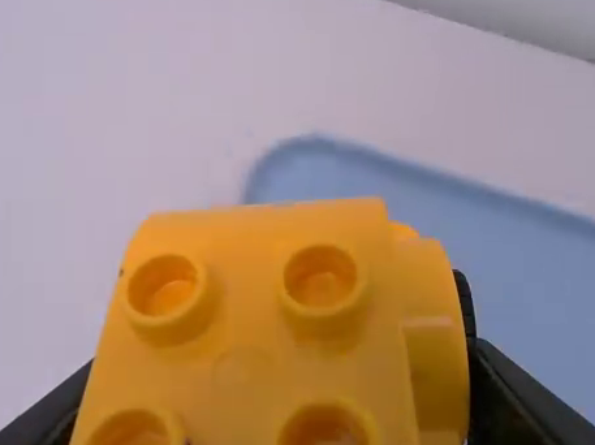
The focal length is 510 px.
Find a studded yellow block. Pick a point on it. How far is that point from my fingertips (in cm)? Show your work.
Where the fingertips would meet: at (299, 371), depth: about 9.5 cm
Studded yellow block: at (281, 350), depth: about 6.7 cm
Ahead = object depth - fingertip depth = 6.7 - 9.5 = -2.8 cm
Right of the fingertips: about -0.3 cm
Down from the fingertips: about -1.3 cm
Distance = sqrt(ahead^2 + right^2 + down^2) = sqrt((-2.8)^2 + (-0.3)^2 + (-1.3)^2) = 3.1 cm
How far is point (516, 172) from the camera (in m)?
0.278
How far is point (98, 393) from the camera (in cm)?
6.6
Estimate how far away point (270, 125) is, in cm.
26.8
